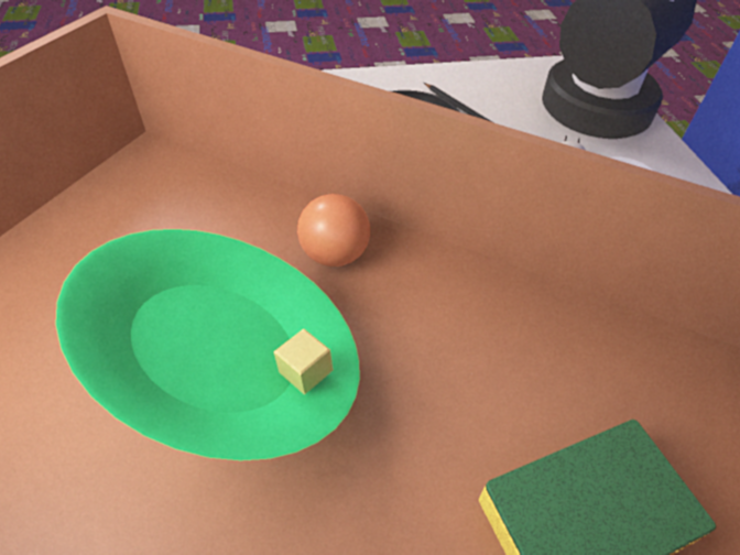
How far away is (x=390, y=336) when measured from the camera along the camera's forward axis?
40.3cm

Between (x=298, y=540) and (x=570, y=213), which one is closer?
(x=298, y=540)

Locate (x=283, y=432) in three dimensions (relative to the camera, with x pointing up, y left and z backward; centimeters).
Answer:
(-8.2, 4.6, -29.3)

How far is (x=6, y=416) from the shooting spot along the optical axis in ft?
1.172

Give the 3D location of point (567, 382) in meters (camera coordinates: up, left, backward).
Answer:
(-0.074, -0.139, -0.380)

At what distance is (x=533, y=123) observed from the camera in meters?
0.595

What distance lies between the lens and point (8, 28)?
225.8 centimetres

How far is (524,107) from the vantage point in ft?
2.023

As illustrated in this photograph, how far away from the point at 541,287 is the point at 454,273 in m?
0.071

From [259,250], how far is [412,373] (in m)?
0.139

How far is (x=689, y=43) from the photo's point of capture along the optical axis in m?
2.373

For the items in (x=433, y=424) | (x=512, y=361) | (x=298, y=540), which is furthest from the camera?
(x=512, y=361)

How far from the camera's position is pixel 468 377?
38.2 centimetres

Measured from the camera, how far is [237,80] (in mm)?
456

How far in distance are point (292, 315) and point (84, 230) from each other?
21.8 cm

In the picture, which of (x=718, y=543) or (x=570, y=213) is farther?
(x=570, y=213)

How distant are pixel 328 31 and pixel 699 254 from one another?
2255mm
